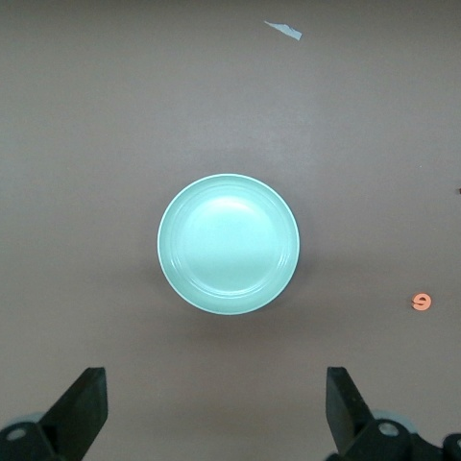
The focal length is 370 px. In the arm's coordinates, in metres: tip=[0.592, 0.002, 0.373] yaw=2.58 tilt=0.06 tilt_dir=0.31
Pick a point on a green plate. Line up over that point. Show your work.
Green plate: at (229, 240)
Spot straight below the gripper: (244, 243)
Gap right in the picture ~ -0.022 m
Gap up in the picture ~ 0.004 m
Picture right, in the arm's axes = (cos(yaw), sin(yaw)) = (cos(2.58), sin(2.58)) = (-0.846, 0.533)
Picture up, in the arm's axes = (-sin(yaw), cos(yaw)) = (-0.533, -0.846)
Move = gap right * picture right + gap up * picture up = -0.022 * (-0.846, 0.533) + 0.004 * (-0.533, -0.846) = (0.016, -0.015) m
Target = tip + move = (0.592, 0.002) + (0.016, -0.015) = (0.608, -0.013) m
Distance to move = sqrt(0.016**2 + (-0.015)**2) = 0.022 m
Lined up to begin with (within 0.02 m)? 0.022 >= 0.02, so no
